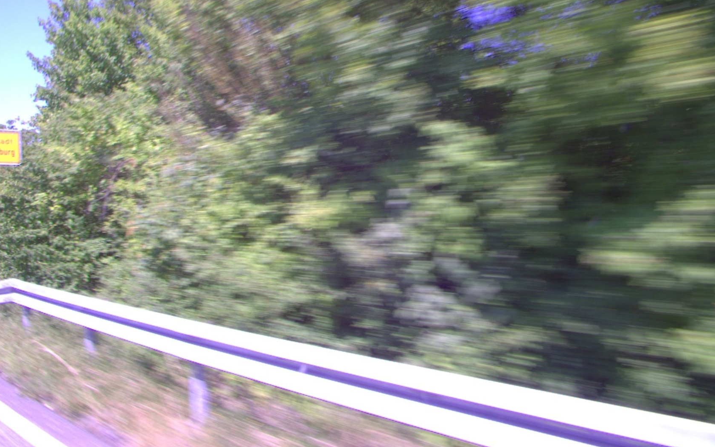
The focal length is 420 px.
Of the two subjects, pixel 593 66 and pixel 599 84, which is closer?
pixel 593 66

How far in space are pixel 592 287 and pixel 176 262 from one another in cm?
461

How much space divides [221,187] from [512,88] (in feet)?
13.9

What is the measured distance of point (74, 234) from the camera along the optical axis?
404 inches

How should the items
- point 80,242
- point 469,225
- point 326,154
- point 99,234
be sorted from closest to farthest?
1. point 469,225
2. point 326,154
3. point 80,242
4. point 99,234

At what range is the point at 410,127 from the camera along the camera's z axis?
3.04 m

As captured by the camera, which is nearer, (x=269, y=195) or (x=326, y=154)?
(x=326, y=154)

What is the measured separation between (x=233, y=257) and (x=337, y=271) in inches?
55.9

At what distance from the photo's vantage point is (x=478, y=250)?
2.95 metres

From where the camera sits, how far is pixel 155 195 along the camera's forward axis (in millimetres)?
7664

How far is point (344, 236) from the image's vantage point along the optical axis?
3.44m

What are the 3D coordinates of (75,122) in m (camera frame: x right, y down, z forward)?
(-5.19, -1.79, 7.76)

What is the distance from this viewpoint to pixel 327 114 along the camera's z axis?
4.42 metres

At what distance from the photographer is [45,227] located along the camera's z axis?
8.81m

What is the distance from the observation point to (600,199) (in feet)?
10.7

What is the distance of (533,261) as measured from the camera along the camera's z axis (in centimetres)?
349

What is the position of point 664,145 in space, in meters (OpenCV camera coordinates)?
(1.99, -0.49, 2.67)

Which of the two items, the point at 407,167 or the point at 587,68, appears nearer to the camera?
the point at 587,68

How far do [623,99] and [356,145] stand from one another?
2.98 m

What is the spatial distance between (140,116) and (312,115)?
6.12 meters

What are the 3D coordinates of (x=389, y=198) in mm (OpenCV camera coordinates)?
(283, -211, 3627)

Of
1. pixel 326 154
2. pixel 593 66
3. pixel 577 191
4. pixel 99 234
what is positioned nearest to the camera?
pixel 593 66

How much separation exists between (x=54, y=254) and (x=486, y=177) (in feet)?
33.3
